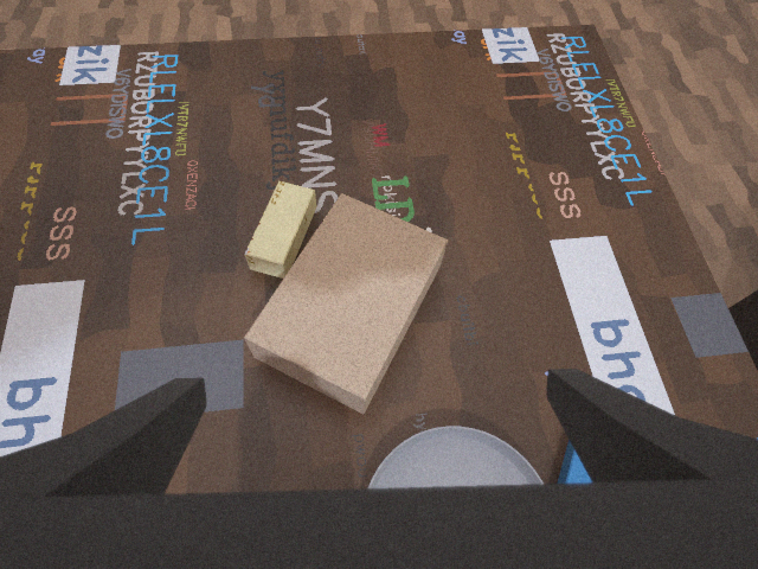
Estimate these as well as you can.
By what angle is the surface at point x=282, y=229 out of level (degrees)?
0
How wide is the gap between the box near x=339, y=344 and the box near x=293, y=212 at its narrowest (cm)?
1.1
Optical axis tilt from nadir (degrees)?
27
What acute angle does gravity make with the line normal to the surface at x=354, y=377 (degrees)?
0
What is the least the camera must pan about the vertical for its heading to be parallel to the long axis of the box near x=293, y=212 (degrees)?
11
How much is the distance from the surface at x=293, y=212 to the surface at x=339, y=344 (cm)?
10.7
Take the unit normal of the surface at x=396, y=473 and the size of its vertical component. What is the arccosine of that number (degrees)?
0
